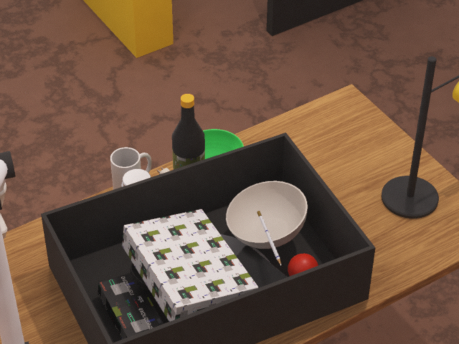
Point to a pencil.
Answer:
(269, 236)

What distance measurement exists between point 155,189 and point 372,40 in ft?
6.130

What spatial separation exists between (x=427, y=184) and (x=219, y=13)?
1.774 meters

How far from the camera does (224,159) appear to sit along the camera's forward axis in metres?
2.664

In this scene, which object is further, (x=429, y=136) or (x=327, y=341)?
(x=429, y=136)

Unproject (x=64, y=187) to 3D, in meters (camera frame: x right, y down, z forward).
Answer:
(-0.528, 0.049, 3.729)

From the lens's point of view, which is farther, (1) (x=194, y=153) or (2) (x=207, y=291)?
(1) (x=194, y=153)

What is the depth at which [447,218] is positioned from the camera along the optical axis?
2.752m

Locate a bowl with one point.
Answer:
[275, 212]

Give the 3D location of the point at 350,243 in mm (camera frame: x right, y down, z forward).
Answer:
(264, 156, 2549)

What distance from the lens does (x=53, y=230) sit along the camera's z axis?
2488mm

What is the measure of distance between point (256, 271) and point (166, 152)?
134.9 cm

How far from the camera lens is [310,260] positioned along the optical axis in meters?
2.567

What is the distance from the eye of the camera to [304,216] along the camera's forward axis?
256.6cm

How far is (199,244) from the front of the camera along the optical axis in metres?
2.503

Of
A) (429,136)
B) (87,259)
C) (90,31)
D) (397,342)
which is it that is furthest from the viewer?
(90,31)

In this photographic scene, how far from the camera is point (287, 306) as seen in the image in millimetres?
2451

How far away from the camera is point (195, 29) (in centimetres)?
432.3

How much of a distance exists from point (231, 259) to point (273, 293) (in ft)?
0.432
